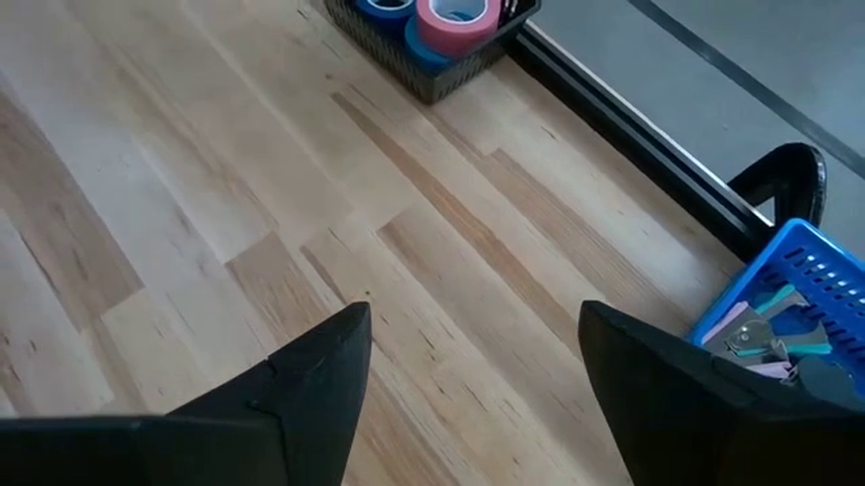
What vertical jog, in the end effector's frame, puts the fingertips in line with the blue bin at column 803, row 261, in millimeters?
48 millimeters down
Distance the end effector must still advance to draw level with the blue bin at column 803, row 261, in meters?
Approx. 0.148 meters
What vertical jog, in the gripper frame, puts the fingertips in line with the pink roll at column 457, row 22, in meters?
0.094 meters up
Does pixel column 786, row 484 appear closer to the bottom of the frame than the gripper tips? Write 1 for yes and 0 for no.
1
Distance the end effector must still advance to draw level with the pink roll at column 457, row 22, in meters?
Approx. 0.246 meters
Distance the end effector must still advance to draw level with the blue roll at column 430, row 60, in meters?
Approx. 0.255 meters
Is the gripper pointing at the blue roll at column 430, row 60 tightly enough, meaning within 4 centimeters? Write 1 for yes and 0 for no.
0
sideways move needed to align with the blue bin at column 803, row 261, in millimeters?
211 millimeters right
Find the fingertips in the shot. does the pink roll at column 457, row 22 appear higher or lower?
Higher
